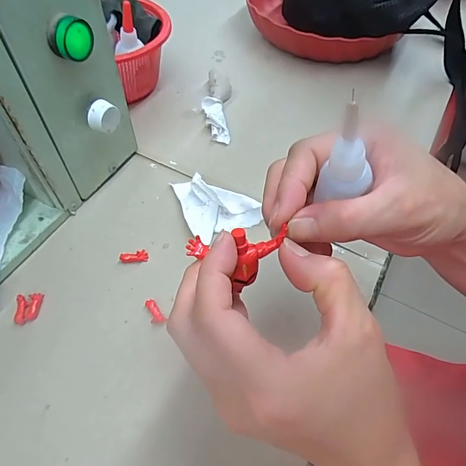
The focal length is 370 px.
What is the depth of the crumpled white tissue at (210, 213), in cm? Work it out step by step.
Endpoints: (191, 232), (261, 203)
Real size ≈ 7.1 cm
Apparent size = √((261 - 191)² + (232 - 203)²) = 76 px
Distance from the camera = focal length · real size / apparent size = 370 · 7.1 / 76 = 34.6 cm
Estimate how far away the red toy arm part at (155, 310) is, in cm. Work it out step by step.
Endpoints: (150, 299), (160, 323)
Real size ≈ 2.1 cm
Apparent size = √((160 - 150)² + (323 - 299)²) = 26 px
Distance from the camera = focal length · real size / apparent size = 370 · 2.1 / 26 = 29.9 cm
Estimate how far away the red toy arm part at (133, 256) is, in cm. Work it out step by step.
Endpoints: (119, 259), (148, 255)
Real size ≈ 2.6 cm
Apparent size = √((148 - 119)² + (259 - 255)²) = 29 px
Distance from the camera = focal length · real size / apparent size = 370 · 2.6 / 29 = 33.2 cm
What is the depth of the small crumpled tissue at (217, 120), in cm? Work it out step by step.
Endpoints: (210, 96), (220, 143)
Real size ≈ 5.5 cm
Apparent size = √((220 - 210)² + (143 - 96)²) = 48 px
Distance from the camera = focal length · real size / apparent size = 370 · 5.5 / 48 = 42.4 cm
